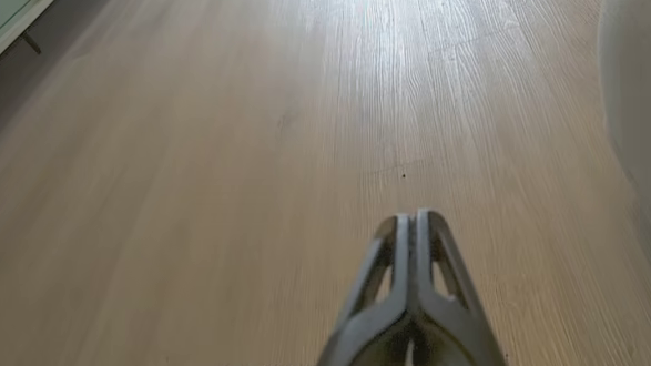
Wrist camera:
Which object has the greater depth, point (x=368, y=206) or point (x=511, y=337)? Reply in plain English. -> Looks like point (x=368, y=206).
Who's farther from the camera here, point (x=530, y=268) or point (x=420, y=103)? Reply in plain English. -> Point (x=420, y=103) sits farther back.
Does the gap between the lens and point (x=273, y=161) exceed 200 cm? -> No.
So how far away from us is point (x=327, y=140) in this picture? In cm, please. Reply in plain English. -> Estimated at 94.7 cm.
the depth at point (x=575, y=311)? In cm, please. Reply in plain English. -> Roughly 54.9 cm from the viewpoint.
